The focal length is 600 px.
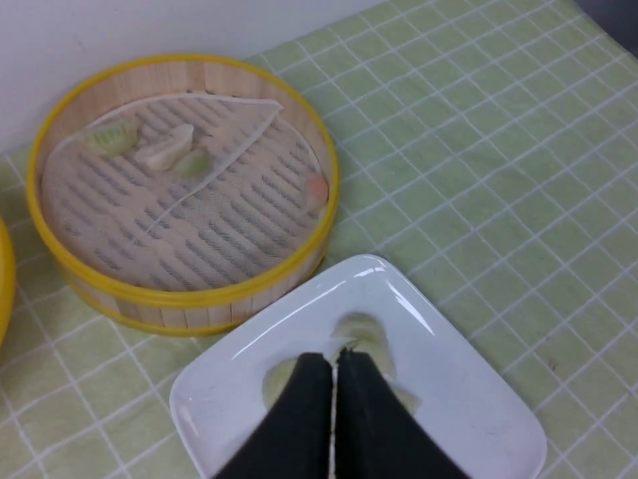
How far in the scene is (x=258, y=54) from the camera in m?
0.69

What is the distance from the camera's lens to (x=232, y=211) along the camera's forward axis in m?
0.55

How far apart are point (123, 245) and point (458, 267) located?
1.008ft

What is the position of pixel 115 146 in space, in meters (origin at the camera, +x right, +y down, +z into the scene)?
(-0.186, -0.085, 0.552)

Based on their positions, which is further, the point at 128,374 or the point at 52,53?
the point at 52,53

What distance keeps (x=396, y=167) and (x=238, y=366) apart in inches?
10.68

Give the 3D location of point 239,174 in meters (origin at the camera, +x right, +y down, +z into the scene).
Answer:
(-0.075, -0.061, 0.568)

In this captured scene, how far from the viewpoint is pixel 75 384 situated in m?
0.48

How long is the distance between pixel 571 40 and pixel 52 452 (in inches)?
29.01

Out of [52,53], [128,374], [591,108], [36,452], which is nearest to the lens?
[36,452]

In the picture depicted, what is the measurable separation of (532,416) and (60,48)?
51.2 centimetres

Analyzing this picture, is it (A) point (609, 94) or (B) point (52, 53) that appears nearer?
(B) point (52, 53)

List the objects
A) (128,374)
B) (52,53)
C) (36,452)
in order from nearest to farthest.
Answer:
(36,452)
(128,374)
(52,53)

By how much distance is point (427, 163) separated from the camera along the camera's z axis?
63.8 cm

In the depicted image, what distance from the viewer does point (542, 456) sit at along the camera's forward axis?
465 millimetres

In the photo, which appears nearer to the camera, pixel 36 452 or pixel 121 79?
pixel 36 452

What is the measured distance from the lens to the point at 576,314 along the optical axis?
1.850 ft

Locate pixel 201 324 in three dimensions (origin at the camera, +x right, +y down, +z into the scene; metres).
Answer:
(-0.096, 0.070, 0.492)

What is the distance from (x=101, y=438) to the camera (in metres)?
0.46

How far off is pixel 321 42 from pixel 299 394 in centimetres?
67.2

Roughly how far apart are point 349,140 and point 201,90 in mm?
161

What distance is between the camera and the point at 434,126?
2.189ft

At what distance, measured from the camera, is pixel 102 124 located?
56.9 centimetres
